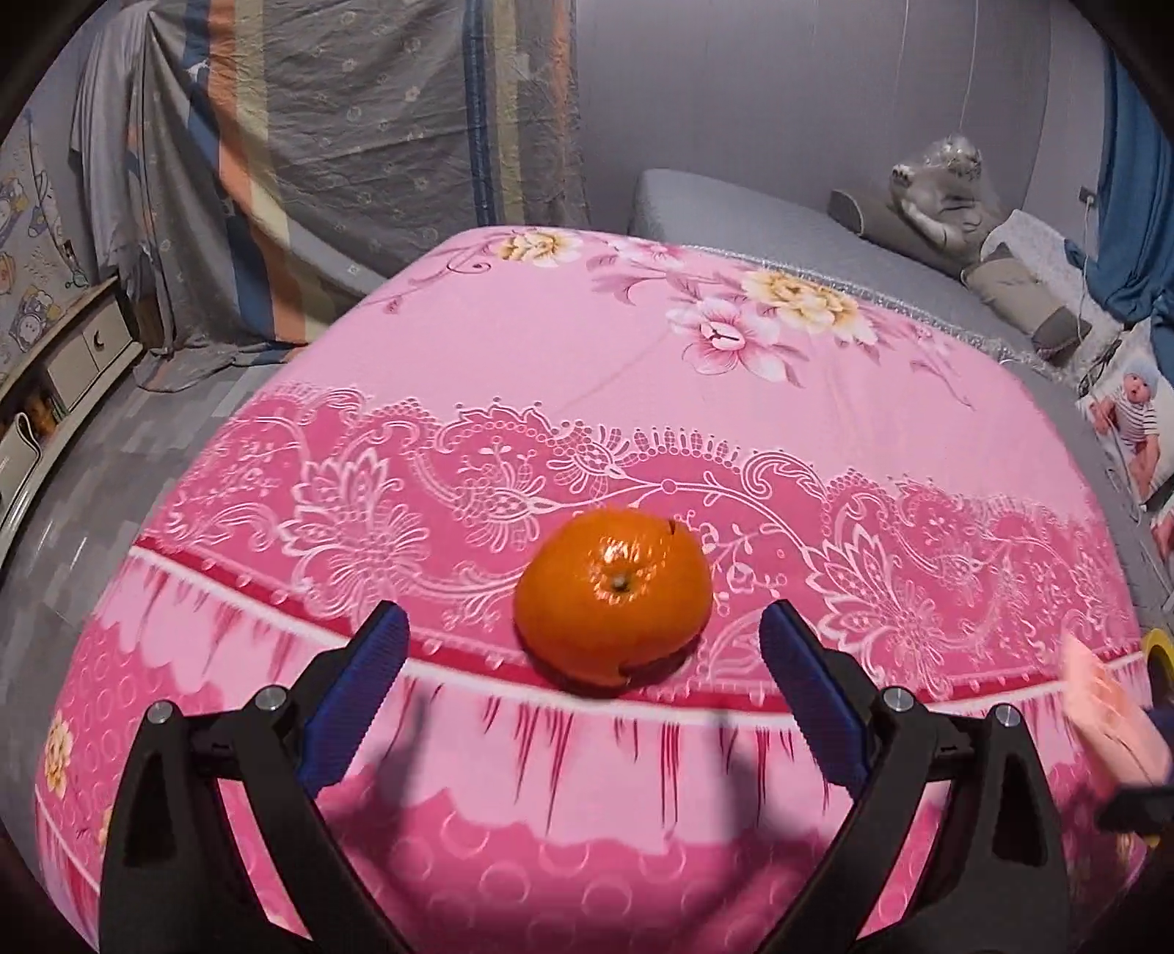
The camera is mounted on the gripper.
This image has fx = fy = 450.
Question: Not the length, the width: how wide is the orange located at (613,594)?
Answer: about 6.7 cm

Question: Camera distance of the orange located at (613,594)?
Answer: about 13.0 cm

